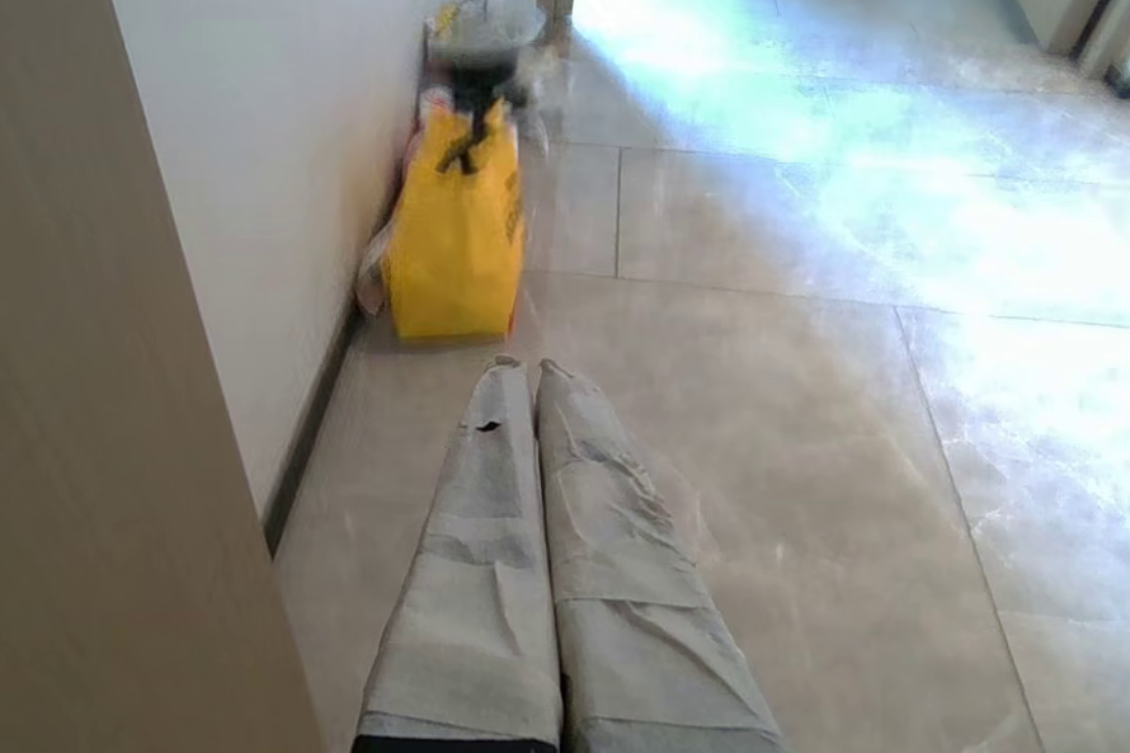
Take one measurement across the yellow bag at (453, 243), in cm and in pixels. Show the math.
Actual size ~ 30.3 cm
Edges: (453, 112), (453, 335)
Size in pixels = 335 - 112 = 223 px
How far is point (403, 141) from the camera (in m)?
1.413
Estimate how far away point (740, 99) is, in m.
1.672
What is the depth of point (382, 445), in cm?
102.6
